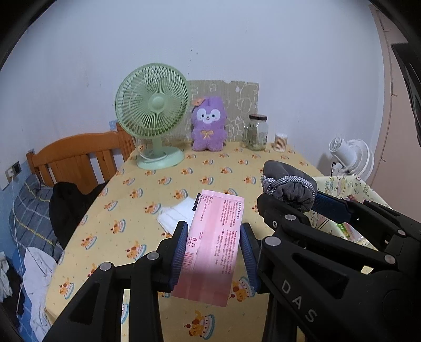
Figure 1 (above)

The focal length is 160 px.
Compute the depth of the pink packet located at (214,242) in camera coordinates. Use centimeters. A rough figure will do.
11
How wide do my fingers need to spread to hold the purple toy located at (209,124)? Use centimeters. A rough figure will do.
12
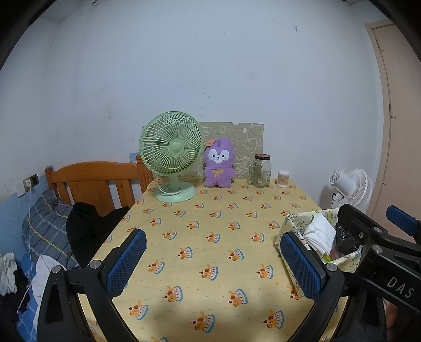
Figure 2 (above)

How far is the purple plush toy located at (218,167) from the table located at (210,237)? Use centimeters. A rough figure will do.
35
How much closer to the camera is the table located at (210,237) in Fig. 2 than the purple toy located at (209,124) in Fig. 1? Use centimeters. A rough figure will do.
16
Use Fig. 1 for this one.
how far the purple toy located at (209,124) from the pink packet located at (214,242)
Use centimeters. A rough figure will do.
53
